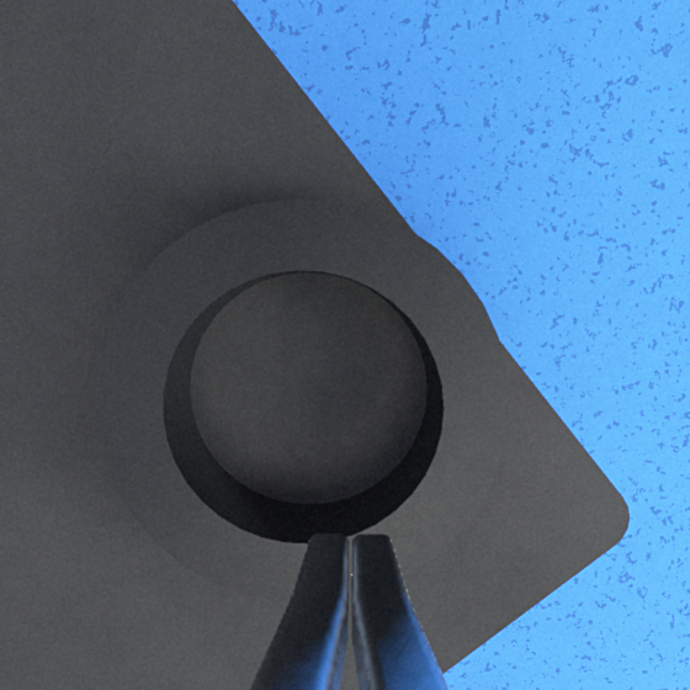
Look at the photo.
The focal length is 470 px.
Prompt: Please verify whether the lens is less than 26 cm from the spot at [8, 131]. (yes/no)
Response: Yes.

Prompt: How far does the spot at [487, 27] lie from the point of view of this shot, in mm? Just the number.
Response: 139

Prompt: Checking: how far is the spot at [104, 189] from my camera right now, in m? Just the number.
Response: 0.142

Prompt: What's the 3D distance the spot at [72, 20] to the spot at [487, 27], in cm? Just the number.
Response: 12.1

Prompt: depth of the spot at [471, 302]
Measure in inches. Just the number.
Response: 4.9

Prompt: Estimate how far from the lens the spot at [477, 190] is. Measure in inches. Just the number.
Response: 5.7

